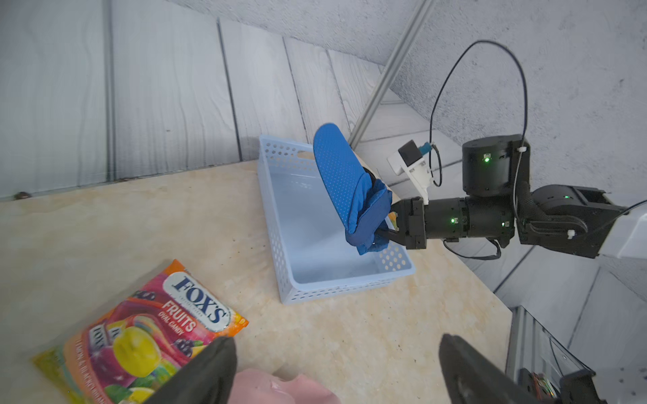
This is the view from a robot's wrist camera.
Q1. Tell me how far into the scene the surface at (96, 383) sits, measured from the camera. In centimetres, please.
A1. 21.1 cm

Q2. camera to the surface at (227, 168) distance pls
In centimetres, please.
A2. 48.2 cm

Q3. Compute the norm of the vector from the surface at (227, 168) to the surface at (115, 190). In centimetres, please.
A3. 18.3 cm

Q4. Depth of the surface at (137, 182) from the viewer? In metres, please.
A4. 0.375 m

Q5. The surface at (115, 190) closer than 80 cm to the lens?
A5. Yes

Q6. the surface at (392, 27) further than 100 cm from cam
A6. No

